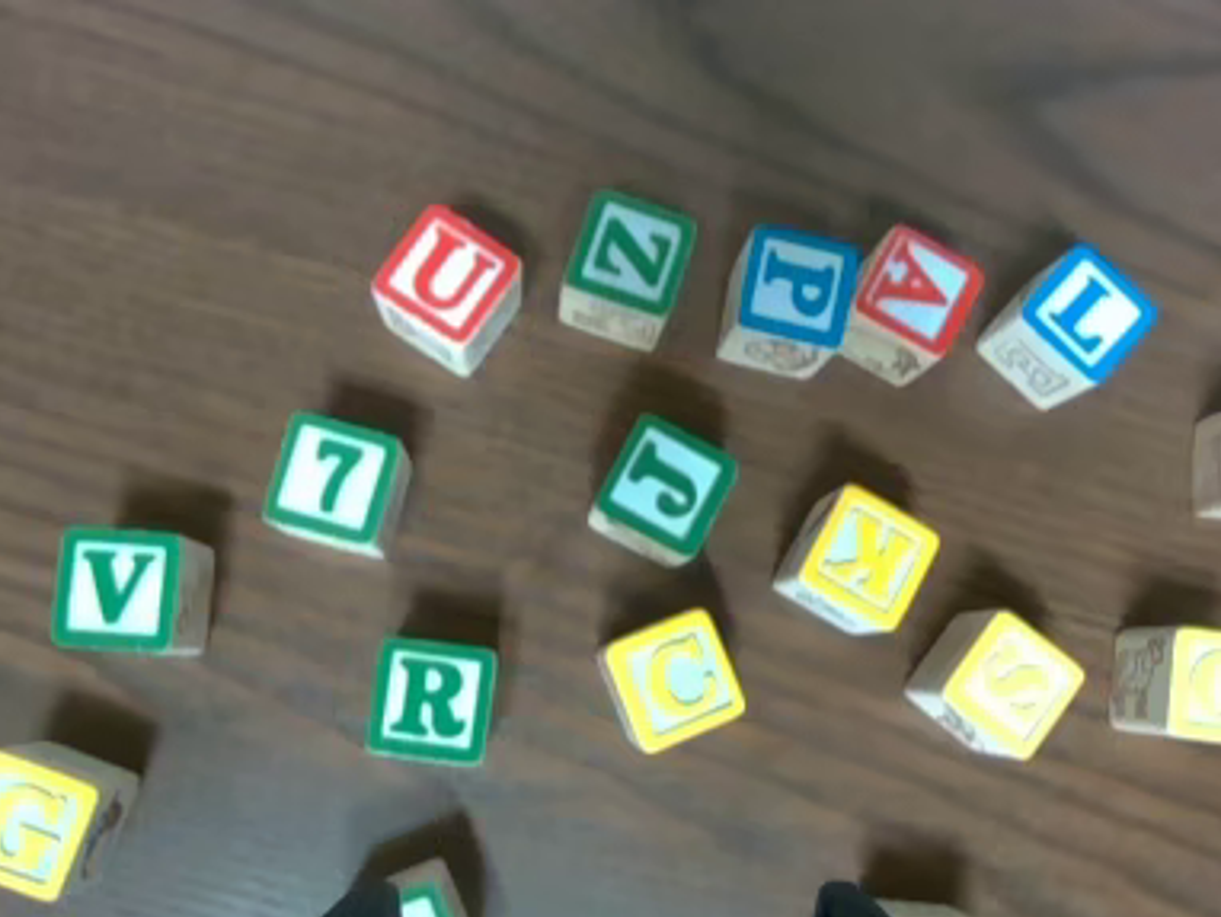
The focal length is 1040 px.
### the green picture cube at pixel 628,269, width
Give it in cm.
About 2.9 cm.

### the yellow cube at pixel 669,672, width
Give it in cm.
About 3.1 cm.

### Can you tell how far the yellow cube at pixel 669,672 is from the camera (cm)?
About 27.0 cm.

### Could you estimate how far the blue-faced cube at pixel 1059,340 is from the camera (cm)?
About 28.7 cm.

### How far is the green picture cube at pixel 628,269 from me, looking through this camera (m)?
About 0.280 m.

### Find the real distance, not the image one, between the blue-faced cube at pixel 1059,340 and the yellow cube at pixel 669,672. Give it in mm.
About 143 mm.

